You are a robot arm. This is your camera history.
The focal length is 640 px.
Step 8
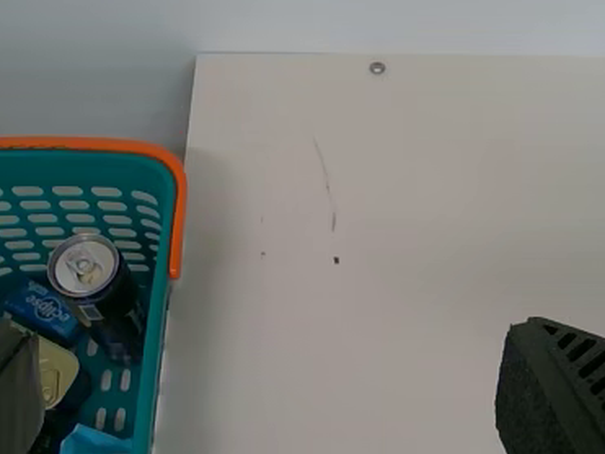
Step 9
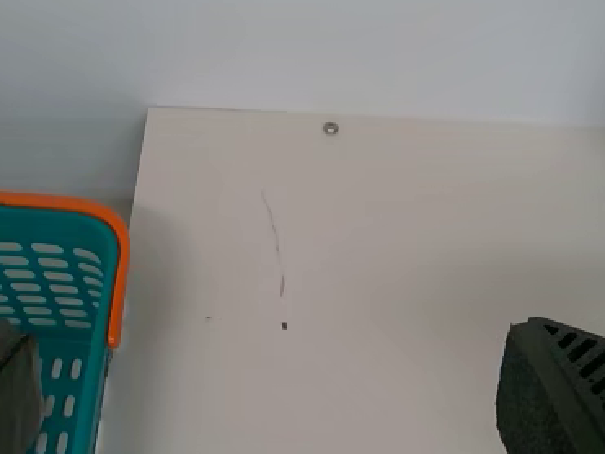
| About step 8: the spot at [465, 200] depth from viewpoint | 53.5 cm. |
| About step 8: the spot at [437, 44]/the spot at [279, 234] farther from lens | The spot at [437, 44]. |
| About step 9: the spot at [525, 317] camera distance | 50.7 cm. |
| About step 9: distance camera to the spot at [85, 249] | 50.9 cm. |
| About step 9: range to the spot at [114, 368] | 46.1 cm. |
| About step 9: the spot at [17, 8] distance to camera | 52.4 cm. |
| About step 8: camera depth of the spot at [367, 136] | 57.0 cm. |
